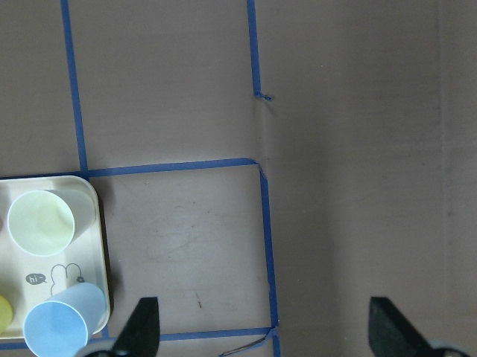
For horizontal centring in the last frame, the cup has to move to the right.
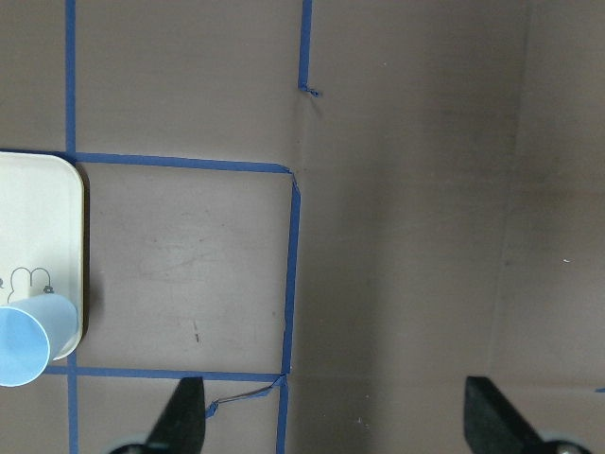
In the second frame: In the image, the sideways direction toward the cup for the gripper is left.
